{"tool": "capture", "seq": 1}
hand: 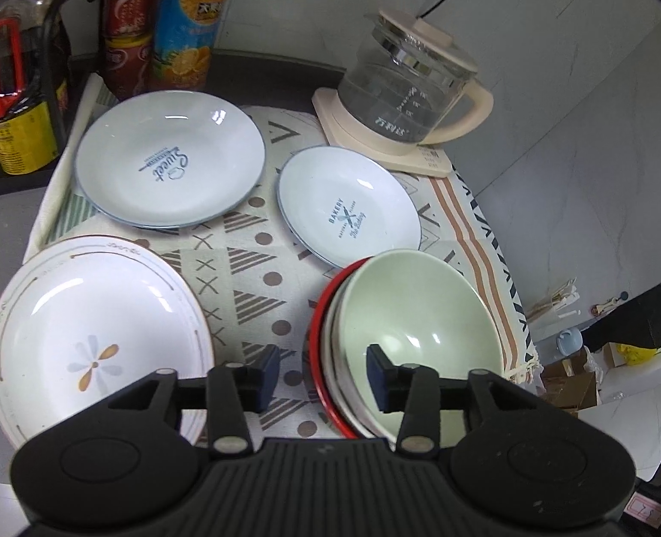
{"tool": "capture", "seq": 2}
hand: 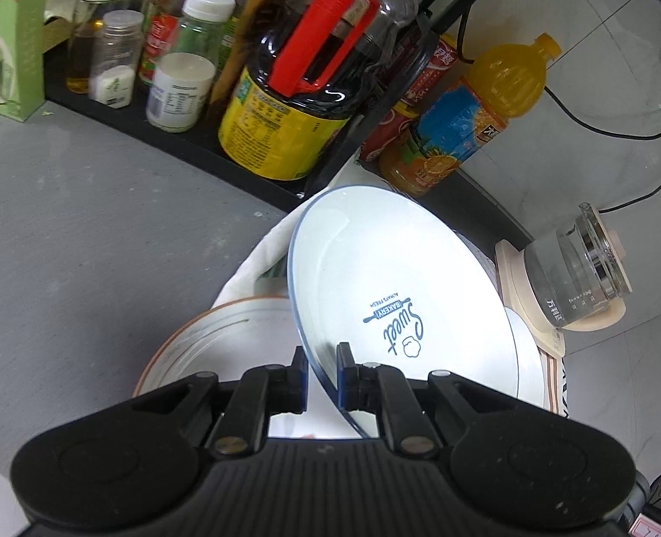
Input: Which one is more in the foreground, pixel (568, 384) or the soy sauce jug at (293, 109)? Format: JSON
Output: {"result": "soy sauce jug at (293, 109)"}
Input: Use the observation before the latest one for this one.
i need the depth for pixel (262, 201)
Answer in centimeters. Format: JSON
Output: {"result_cm": 33.2}
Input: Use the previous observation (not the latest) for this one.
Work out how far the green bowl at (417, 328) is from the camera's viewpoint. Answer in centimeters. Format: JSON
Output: {"result_cm": 26.4}
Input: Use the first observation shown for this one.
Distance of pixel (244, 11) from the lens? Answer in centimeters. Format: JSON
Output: {"result_cm": 32.5}
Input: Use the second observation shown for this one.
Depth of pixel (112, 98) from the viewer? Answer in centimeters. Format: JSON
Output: {"result_cm": 21.3}
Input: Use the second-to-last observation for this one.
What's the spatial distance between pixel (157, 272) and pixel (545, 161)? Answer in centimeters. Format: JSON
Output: {"result_cm": 108.3}
